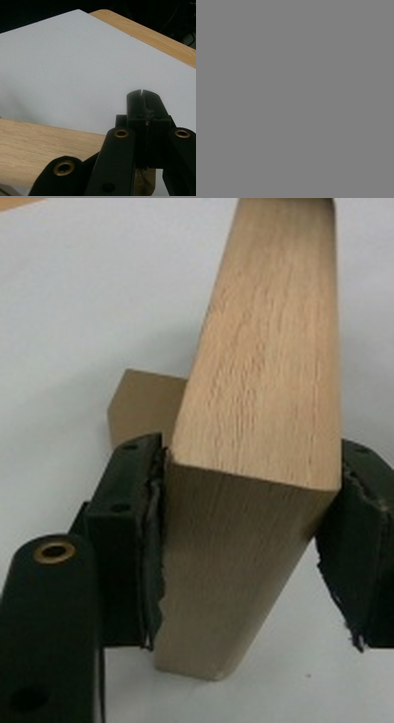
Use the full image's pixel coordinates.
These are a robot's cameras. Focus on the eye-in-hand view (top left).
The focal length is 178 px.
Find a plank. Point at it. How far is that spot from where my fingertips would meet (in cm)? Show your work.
Where the fingertips would meet: pixel (137, 108), depth ≈ 11.2 cm
Plank: pixel (12, 143), depth ≈ 9.6 cm
Ahead = object depth - fingertip depth = 9.6 - 11.2 = -1.6 cm
Right of the fingertips ≈ -6.9 cm
Down from the fingertips ≈ 1.8 cm
Straight-line distance = sqrt(ahead^2 + right^2 + down^2) = sqrt((-1.6)^2 + (-6.9)^2 + 1.8^2) = 7.3 cm
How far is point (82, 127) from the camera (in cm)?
23.9
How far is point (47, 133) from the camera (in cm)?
8.7
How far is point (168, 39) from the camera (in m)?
0.448
